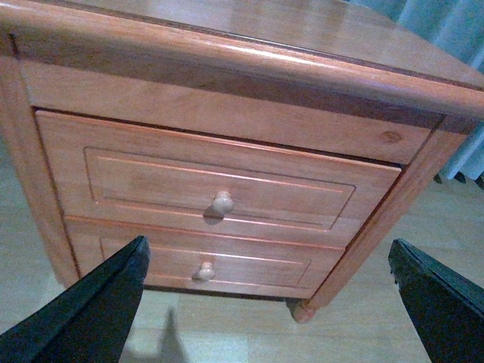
How far ahead of the fingertips is the drawer at x=220, y=190, measured along the gripper's pointing direction? Measure in m. Round it.
Answer:
About 0.21 meters.
Give the lateral move that would center the gripper on the drawer at x=220, y=190. Measure in m. Round it.
Answer:
Left by 0.03 meters.
